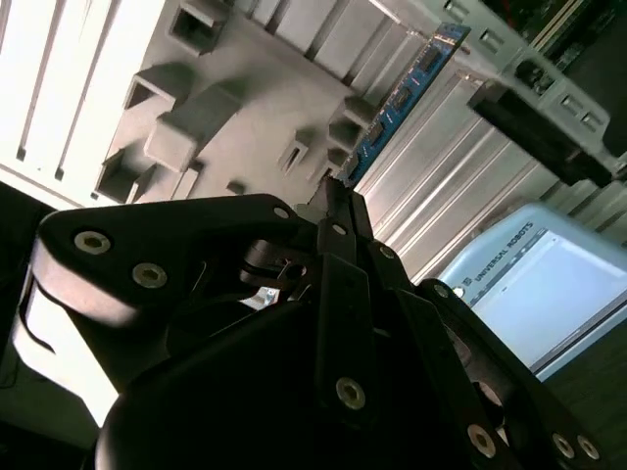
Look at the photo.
Prompt: Is the ram at column 402, row 98 nearer than 3 inches to the camera or not? (yes/no)
Response: No

Prompt: Is point column 305, row 193 nearer than 36 inches to the camera or not? (yes/no)
Response: Yes

Prompt: Is point column 34, row 140 nearer than 29 inches to the camera or not? (yes/no)
Response: Yes

Prompt: Is point column 613, row 320 nearer than 10 inches to the camera or not? (yes/no)
Response: No

Prompt: Is point column 303, row 102 nearer than 20 inches to the camera or not? (yes/no)
Response: Yes

